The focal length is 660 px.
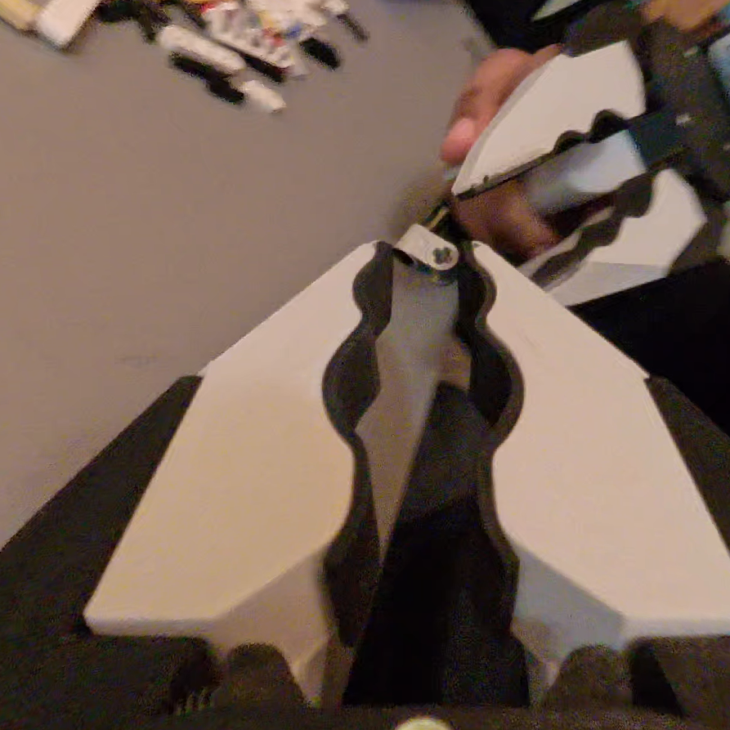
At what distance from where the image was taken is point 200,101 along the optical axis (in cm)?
22.1

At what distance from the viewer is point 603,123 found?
198 mm

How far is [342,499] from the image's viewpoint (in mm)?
78

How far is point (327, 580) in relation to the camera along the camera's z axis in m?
0.072

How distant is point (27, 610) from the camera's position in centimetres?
7.1

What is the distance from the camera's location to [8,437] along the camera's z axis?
0.131 metres

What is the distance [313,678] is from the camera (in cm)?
15.5

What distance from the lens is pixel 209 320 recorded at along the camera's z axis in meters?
0.181

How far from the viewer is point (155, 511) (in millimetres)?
79
